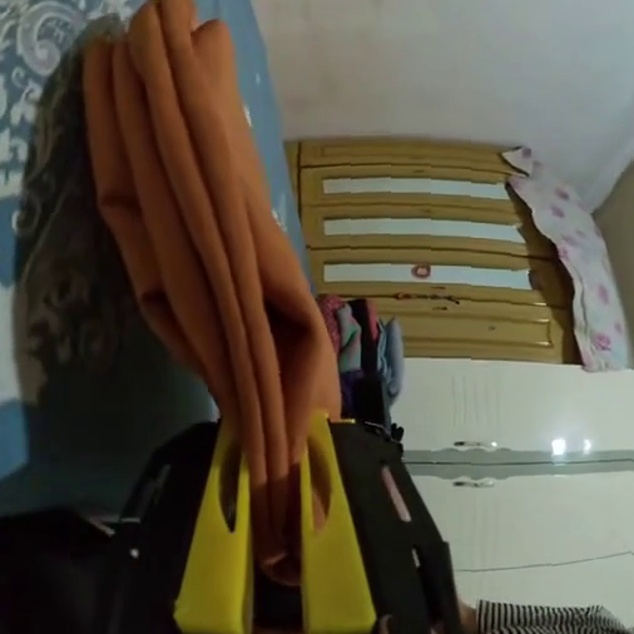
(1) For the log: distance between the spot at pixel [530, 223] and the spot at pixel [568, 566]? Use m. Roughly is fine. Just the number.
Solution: 2.6
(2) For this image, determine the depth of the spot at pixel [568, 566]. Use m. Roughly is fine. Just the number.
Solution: 1.6
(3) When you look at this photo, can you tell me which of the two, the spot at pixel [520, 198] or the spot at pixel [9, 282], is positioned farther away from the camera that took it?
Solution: spot at pixel [520, 198]
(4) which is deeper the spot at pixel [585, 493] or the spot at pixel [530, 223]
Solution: spot at pixel [530, 223]
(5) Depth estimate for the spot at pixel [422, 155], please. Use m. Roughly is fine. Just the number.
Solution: 3.1
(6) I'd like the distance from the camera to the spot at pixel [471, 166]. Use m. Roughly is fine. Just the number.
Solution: 3.0
